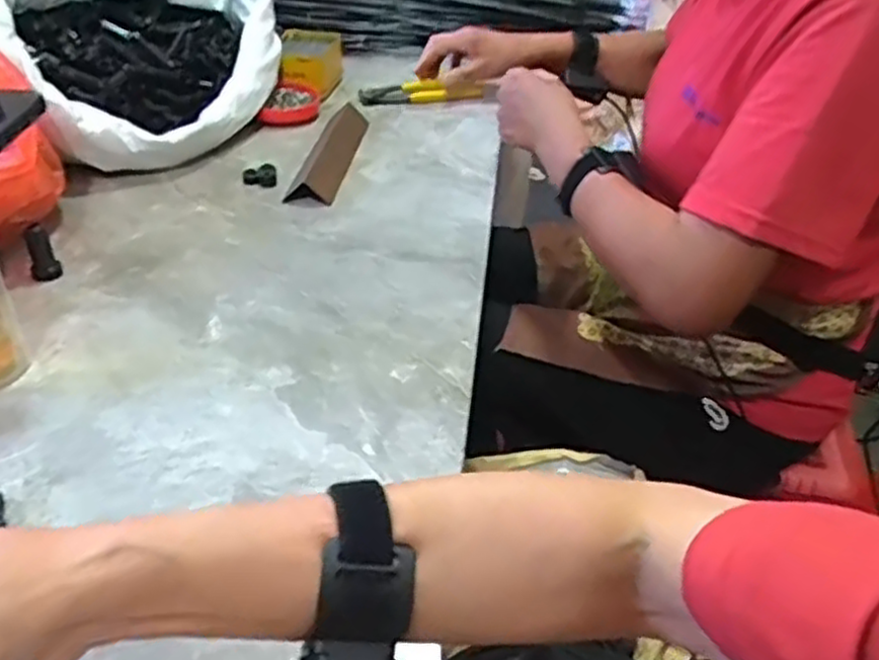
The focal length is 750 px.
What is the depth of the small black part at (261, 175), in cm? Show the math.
Opposite edges: (242, 175), (277, 175)
True size ~ 3.7 cm
Apparent size = 277 - 242 = 35 px
Distance from the camera = focal length * true size / apparent size = 750 * 3.7 / 35 = 79.3 cm
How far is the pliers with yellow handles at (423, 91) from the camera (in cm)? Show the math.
Opposite edges: (358, 93), (488, 87)
True size ~ 17.1 cm
Apparent size = sqrt((488 - 358)**2 + (93 - 87)**2) = 130 px
Distance from the camera = focal length * true size / apparent size = 750 * 17.1 / 130 = 98.7 cm
